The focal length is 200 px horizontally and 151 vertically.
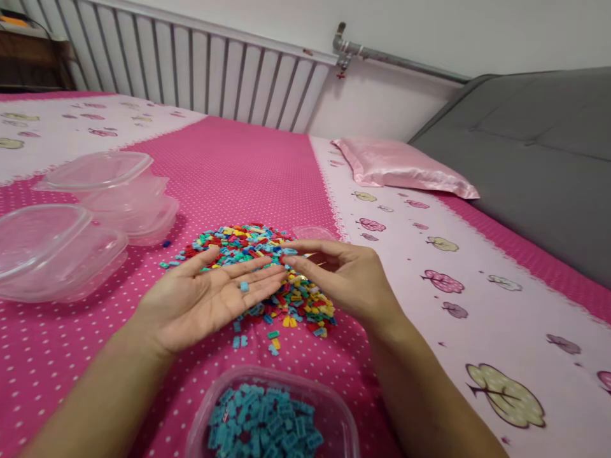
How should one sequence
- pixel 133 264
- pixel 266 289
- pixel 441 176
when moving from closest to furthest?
pixel 266 289, pixel 133 264, pixel 441 176

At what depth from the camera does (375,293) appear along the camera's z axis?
0.171 metres

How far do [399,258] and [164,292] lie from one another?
1.528ft

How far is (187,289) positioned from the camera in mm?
157

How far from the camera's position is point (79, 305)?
0.629 feet

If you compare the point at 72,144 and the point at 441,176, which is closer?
the point at 72,144

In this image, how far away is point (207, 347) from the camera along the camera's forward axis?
0.675ft

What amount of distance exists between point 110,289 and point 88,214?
13.0cm

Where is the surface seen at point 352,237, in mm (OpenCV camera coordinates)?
(108, 25, 500)

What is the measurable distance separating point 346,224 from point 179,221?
394 millimetres

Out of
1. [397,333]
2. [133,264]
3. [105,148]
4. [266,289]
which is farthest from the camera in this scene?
[105,148]

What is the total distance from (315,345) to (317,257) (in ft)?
0.500

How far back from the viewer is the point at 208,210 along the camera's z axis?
0.410 m

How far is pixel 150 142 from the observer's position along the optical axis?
63.7 centimetres

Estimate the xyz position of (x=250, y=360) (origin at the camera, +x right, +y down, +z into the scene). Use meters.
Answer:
(-0.060, 0.193, 0.210)

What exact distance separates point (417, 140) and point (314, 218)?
1356 millimetres

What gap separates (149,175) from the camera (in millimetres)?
264

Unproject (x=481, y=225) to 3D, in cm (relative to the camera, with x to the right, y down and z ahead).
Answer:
(56.8, -1.2, 76.8)

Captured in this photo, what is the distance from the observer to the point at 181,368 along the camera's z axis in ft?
0.587

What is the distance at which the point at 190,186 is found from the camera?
47.4 cm

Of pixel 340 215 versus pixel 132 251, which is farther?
pixel 340 215

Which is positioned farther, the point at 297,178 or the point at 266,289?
the point at 297,178

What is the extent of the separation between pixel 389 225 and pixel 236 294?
525 millimetres
